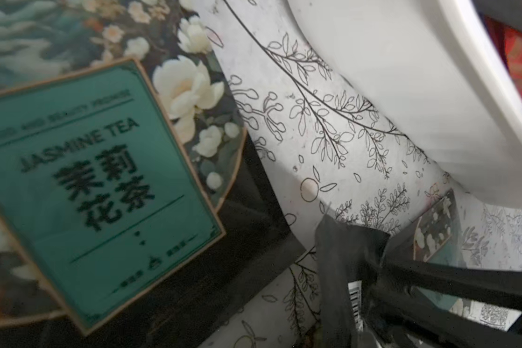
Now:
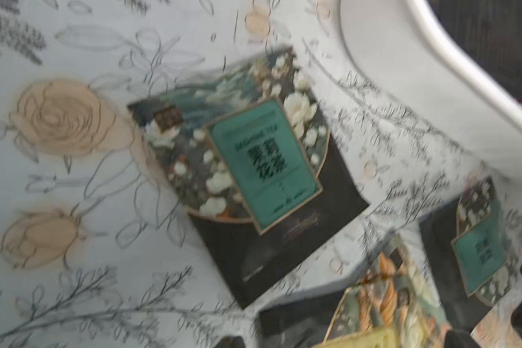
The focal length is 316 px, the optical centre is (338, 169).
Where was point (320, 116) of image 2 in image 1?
[230, 103]
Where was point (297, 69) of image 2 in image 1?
[187, 14]
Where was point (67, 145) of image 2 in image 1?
out of view
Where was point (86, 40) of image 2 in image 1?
out of view
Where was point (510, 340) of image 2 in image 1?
out of view
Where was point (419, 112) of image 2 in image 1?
[382, 107]
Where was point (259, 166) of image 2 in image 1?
[87, 202]
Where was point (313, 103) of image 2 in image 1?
[218, 80]
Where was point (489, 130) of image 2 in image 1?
[475, 144]
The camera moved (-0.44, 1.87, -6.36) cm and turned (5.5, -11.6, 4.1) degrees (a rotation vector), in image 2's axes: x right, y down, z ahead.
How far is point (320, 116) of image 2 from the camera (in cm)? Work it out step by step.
In image 1: (230, 103)
Lens distortion: small
Corrected for the turn = (230, 103) rotated by (-5.5, 11.6, -4.1) degrees = (296, 142)
Parallax in y = 142 - 116 = 26 px
Pixels from centre = 142 - 169 = -27 px
Depth = (focal length * move down - pixels from centre * move ahead) / parallax = (316 * 1.87 - (-27) * (-6.36)) / 26 = (590.92 - 171.72) / 26 = 419.2 / 26 = 16.1 cm
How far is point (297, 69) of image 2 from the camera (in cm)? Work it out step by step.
In image 1: (187, 14)
Lens distortion: small, but non-square pixels can throw off triangulation
Depth: about 16.2 cm
